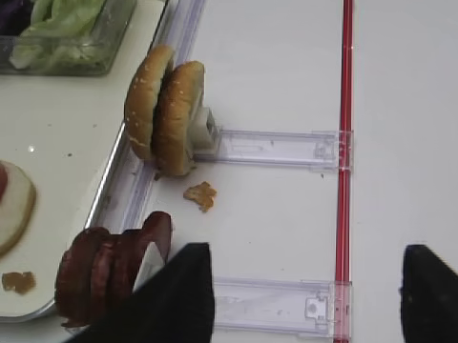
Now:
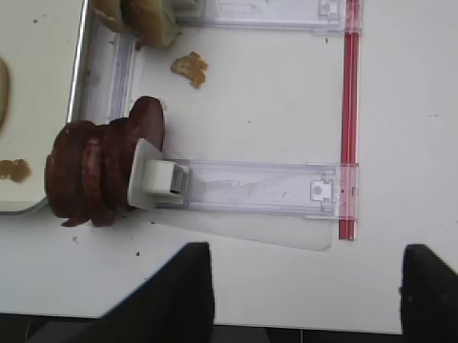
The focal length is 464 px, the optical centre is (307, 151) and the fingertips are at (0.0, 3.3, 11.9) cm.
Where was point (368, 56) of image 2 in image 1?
[359, 189]
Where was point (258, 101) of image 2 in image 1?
[259, 224]
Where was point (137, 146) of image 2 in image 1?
[147, 250]
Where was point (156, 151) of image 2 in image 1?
[161, 260]
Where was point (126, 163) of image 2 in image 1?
[133, 266]
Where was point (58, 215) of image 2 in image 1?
[61, 314]
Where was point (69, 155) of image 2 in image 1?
[84, 253]
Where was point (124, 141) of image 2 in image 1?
[135, 246]
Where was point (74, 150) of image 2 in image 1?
[89, 250]
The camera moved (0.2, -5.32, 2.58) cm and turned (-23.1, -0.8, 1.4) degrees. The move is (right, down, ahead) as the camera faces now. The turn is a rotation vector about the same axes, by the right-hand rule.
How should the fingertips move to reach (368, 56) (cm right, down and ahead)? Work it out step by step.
In image 1: (359, 189)
Lens distortion: small
With the camera's turn undone = (359, 189) rotated by (23.1, 0.8, -1.4) degrees = (367, -5)
Disparity in y = -5 − 56 = -61 px
Pixels from centre = -5 − 151 = -156 px
Depth = (focal length × move down − pixels from centre × move ahead) / disparity = (464 × (-5.32) − (-156) × 2.58) / (-61) = (-2468.48 − (-402.48)) / (-61) = -2066 / (-61) = 33.9 cm
Right of the camera = (x − centre x) × depth / focal length = (368 − 307) × 33.9 / 464 = 4.5 cm
Down from the camera = (y − centre y) × depth / focal length = (56 − 151) × 33.9 / 464 = -6.9 cm
Offset = (right, down, depth) − fingertips = (4.5, -6.9, 33.9) − (0.0, 3.3, 11.9) = (4.5, -10.2, 22.0) cm
Would closing now pinch that exact spot? no
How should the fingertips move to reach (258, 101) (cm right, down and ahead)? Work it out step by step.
In image 1: (259, 224)
Lens distortion: small
With the camera's turn undone = (259, 224) rotated by (23.1, 0.8, -1.4) degrees = (264, 35)
Disparity in y = 35 − 101 = -66 px
Pixels from centre = 35 − 151 = -116 px
Depth = (focal length × move down − pixels from centre × move ahead) / disparity = (464 × (-5.32) − (-116) × 2.58) / (-66) = (-2468.48 − (-299.28)) / (-66) = -2169.2 / (-66) = 32.9 cm
Right of the camera = (x − centre x) × depth / focal length = (258 − 307) × 32.9 / 464 = -3.5 cm
Down from the camera = (y − centre y) × depth / focal length = (101 − 151) × 32.9 / 464 = -3.5 cm
Offset = (right, down, depth) − fingertips = (-3.5, -3.5, 32.9) − (0.0, 3.3, 11.9) = (-3.5, -6.8, 21.0) cm
Would closing now pinch that exact spot? no
